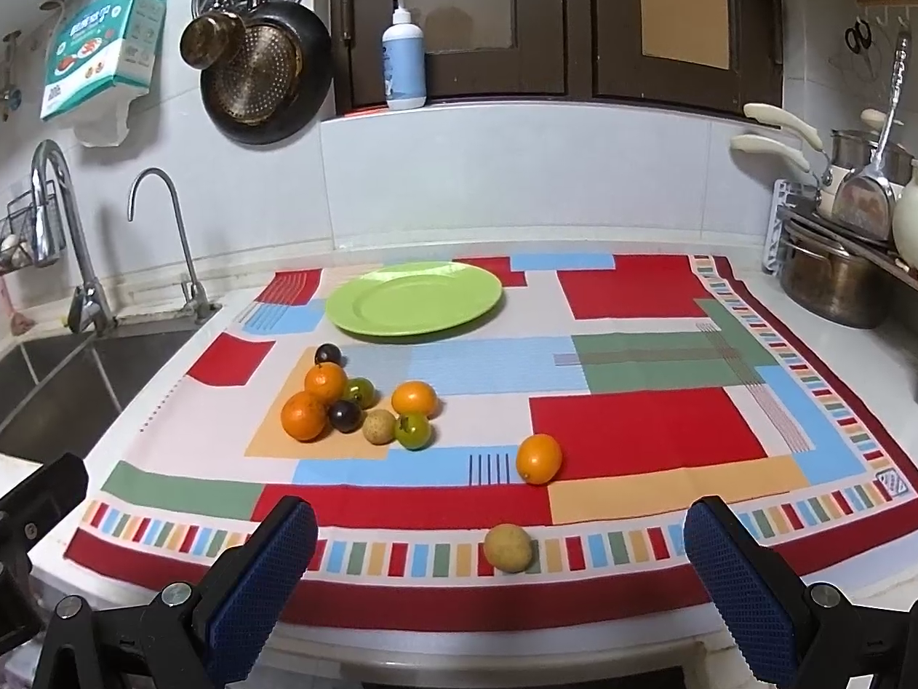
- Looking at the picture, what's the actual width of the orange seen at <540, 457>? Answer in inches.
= 1.2
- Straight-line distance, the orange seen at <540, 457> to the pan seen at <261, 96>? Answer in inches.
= 23.5
